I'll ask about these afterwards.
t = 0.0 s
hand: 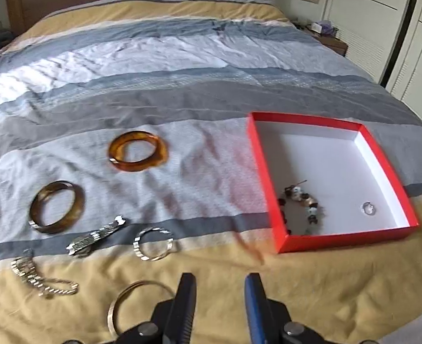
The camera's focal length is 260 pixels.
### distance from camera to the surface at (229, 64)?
622 mm

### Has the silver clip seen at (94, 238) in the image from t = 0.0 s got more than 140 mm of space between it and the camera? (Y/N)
Y

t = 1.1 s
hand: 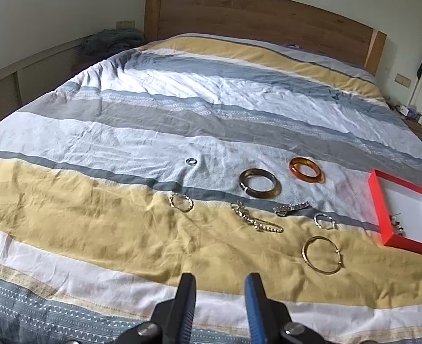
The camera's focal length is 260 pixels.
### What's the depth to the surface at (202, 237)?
356 mm

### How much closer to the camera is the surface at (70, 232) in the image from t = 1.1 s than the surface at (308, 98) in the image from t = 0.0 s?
166 mm

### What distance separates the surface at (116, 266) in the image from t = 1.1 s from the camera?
308 mm

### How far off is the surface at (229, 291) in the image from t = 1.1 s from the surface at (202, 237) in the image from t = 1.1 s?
91 mm

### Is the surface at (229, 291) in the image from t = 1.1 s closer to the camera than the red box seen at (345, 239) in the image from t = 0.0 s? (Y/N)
N

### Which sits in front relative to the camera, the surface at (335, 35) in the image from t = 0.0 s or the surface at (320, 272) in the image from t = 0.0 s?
The surface at (320, 272) in the image from t = 0.0 s

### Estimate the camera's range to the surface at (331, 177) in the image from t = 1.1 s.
533 mm

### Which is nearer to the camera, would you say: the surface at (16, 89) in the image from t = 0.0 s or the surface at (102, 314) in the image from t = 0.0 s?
The surface at (102, 314) in the image from t = 0.0 s

